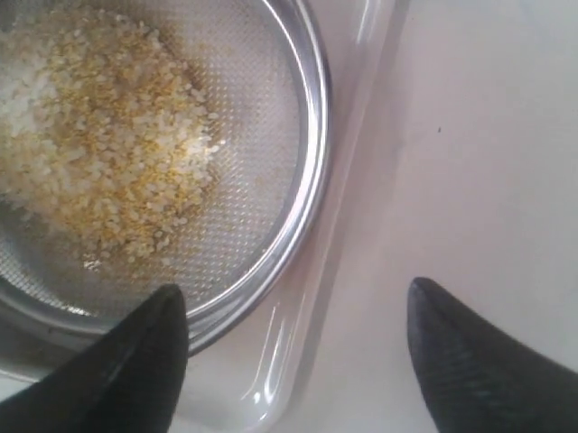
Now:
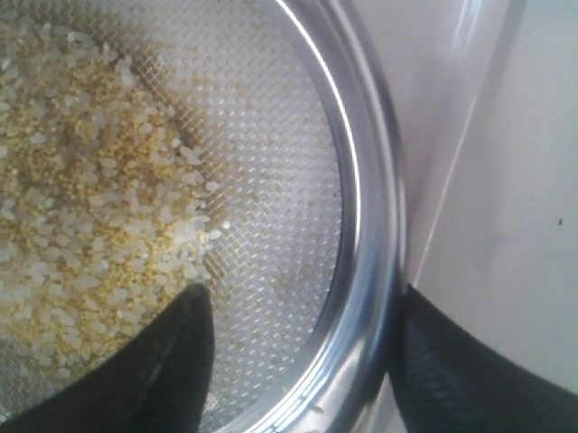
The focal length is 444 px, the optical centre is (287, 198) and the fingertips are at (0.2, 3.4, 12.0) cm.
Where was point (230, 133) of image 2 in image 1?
[224, 79]
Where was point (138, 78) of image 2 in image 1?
[163, 44]
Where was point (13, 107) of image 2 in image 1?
[84, 59]
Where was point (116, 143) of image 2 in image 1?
[149, 85]
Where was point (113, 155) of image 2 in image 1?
[147, 92]
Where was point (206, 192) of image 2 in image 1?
[208, 120]
